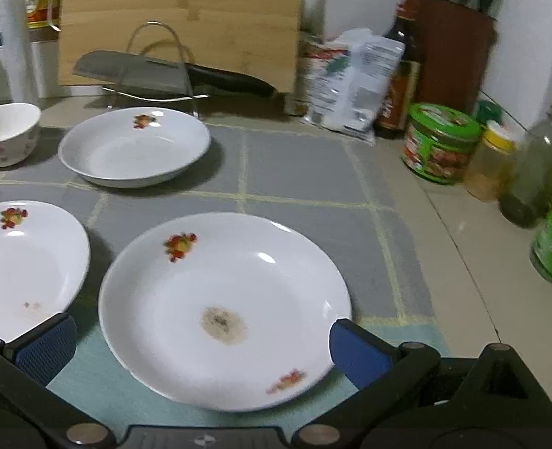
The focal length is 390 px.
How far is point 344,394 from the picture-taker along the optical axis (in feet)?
0.857

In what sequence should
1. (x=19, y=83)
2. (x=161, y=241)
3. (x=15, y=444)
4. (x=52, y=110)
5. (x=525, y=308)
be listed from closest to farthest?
1. (x=15, y=444)
2. (x=161, y=241)
3. (x=525, y=308)
4. (x=19, y=83)
5. (x=52, y=110)

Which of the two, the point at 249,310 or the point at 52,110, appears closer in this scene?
the point at 249,310

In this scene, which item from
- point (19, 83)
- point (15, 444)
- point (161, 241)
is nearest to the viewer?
point (15, 444)

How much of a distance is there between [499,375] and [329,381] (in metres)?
0.202

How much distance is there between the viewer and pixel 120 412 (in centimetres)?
22.4

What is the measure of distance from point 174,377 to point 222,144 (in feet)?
1.108

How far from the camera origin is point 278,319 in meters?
0.298

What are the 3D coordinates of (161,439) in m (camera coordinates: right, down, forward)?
(-0.017, 0.034, 0.053)

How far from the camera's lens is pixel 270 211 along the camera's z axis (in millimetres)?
409

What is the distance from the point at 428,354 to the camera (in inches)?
3.67

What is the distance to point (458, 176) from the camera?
1.640ft

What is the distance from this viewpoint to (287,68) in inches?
21.08

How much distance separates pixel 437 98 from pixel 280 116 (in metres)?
0.250

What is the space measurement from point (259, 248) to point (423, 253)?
7.02 inches

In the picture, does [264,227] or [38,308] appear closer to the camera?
[38,308]

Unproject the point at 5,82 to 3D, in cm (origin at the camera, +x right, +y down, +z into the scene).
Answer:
(-47.9, -26.7, 55.7)

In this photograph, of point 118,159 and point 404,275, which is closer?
point 404,275

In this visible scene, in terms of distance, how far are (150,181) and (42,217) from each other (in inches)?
4.70

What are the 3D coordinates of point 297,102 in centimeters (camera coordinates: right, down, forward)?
(3.8, -18.8, 59.0)

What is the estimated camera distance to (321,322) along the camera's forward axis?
29.0 centimetres

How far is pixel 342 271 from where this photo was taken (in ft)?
1.167

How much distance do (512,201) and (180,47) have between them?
0.498m
